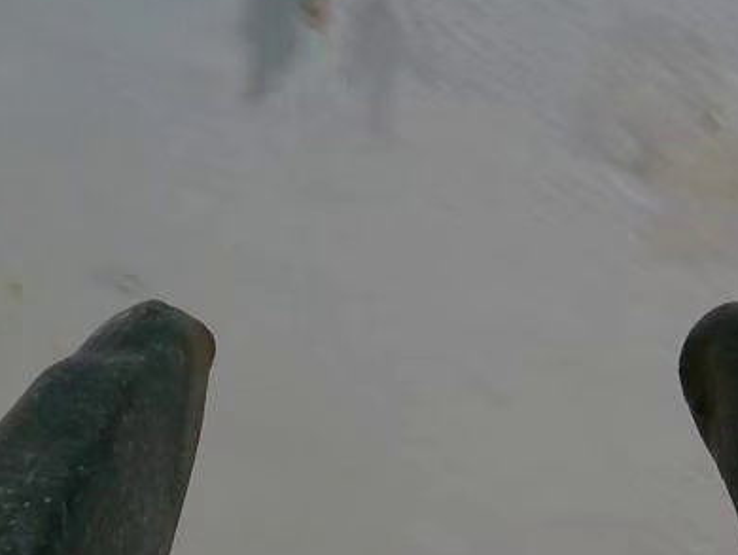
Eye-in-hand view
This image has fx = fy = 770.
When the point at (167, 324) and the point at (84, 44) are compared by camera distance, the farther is the point at (84, 44).
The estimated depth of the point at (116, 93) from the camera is 34 centimeters.
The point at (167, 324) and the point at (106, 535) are 3 centimeters apart.
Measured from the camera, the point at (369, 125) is 31 centimeters away.
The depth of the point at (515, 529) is 39 centimeters.
